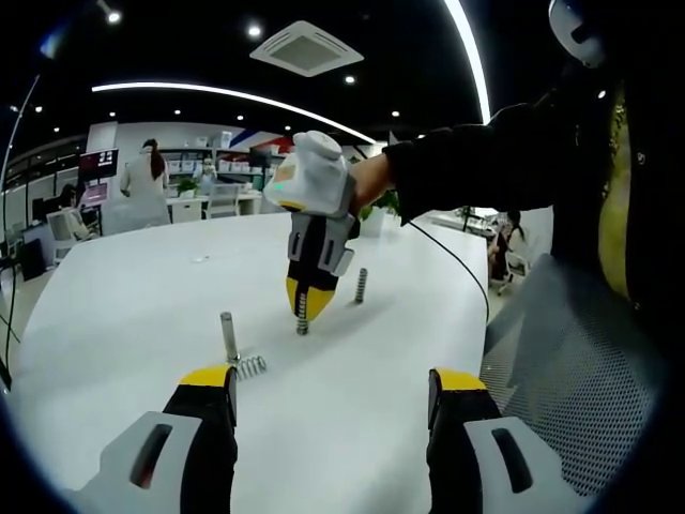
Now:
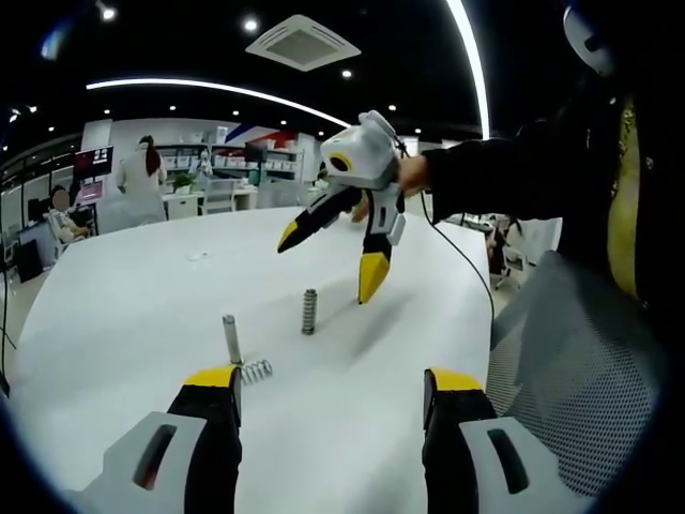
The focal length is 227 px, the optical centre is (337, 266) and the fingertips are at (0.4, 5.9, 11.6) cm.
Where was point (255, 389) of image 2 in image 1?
[250, 384]
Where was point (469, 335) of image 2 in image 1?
[464, 338]
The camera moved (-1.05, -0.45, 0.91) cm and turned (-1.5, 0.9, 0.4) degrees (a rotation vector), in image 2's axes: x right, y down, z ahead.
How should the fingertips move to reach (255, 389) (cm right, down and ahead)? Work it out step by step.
Match in image 1: (250, 384)
Lens distortion: large, but it has little effect on this depth
Corrected for the turn = (250, 384) rotated by (1.5, -0.9, -0.4) degrees = (248, 378)
Disparity in y = 378 - 389 = -11 px
Pixels from centre = 378 - 266 = 112 px
Depth = (focal length × move down - pixels from centre × move ahead) / disparity = (227 × (-0.45) - 112 × 0.91) / (-11) = (-102.15 - 101.92) / (-11) = -204.07 / (-11) = 18.6 cm
Right of the camera ≈ -7.9 cm
Down from the camera ≈ 11.8 cm
From the fingertips = (right, down, depth) - fingertips = (-7.9, 11.8, 18.6) - (0.4, 5.9, 11.6) = (-8.3, 5.9, 7.0) cm
Would the fingertips close on that exact spot? no
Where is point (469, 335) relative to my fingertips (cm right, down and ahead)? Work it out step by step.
Match in image 1: (464, 338)
Lens distortion: too large to triangulate
Depth by eye ≈ 28.7 cm
Right of the camera ≈ 19.7 cm
Down from the camera ≈ 10.3 cm
From the fingertips = (right, down, depth) - fingertips = (19.7, 10.3, 28.7) - (0.4, 5.9, 11.6) = (19.3, 4.4, 17.1) cm
Would the fingertips close on that exact spot? no
